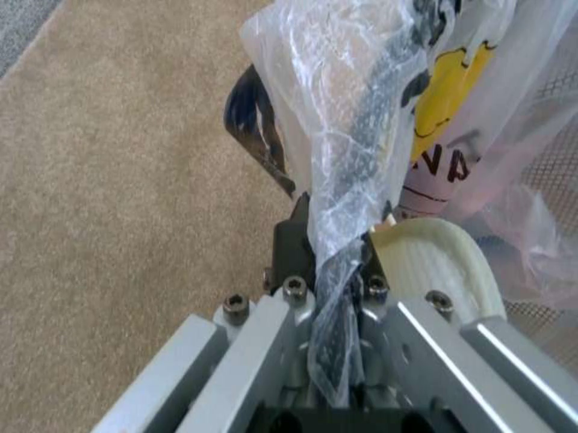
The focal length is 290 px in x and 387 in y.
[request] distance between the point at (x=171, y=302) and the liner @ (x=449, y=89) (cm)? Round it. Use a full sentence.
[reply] The segment joining the point at (x=171, y=302) and the liner @ (x=449, y=89) has a length of 34 centimetres.
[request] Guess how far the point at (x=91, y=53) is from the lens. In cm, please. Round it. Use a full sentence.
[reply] The point at (x=91, y=53) is at a depth of 51 centimetres.
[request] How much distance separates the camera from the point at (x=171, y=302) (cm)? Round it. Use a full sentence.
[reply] Looking through the camera, the point at (x=171, y=302) is about 37 centimetres away.
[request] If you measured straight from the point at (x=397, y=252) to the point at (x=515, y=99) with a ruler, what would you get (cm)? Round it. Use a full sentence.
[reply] A straight line from the point at (x=397, y=252) to the point at (x=515, y=99) would be 9 centimetres long.
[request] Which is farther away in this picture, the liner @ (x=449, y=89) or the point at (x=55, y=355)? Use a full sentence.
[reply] Of the liner @ (x=449, y=89) and the point at (x=55, y=355), the one farther from the camera is the point at (x=55, y=355).
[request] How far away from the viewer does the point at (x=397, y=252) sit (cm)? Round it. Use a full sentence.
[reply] The point at (x=397, y=252) lies at roughly 15 centimetres from the camera.
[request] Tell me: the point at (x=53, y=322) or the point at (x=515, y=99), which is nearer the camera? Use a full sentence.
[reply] For the point at (x=53, y=322) versus the point at (x=515, y=99), closer to the camera is the point at (x=515, y=99).
